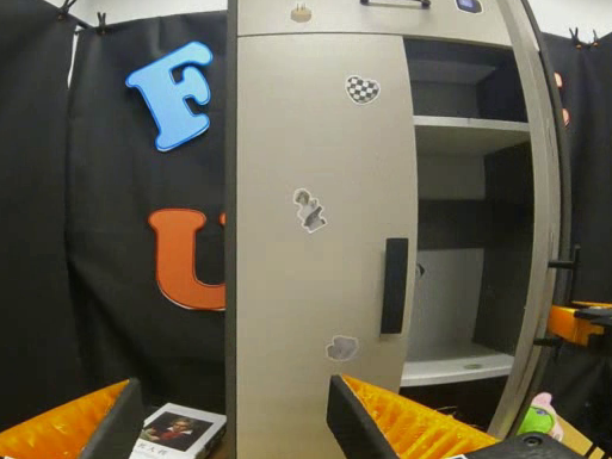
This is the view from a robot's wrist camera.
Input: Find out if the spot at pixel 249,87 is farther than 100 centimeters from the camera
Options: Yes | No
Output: No
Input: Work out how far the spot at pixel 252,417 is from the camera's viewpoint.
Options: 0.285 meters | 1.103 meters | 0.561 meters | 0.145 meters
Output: 0.561 meters
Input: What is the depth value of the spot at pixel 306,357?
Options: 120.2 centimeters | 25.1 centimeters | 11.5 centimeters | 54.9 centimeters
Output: 54.9 centimeters
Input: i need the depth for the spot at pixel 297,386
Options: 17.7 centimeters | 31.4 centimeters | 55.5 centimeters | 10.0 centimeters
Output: 55.5 centimeters
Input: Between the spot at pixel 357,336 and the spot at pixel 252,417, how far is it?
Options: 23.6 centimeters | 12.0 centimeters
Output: 23.6 centimeters
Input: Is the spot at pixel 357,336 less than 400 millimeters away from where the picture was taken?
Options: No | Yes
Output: No
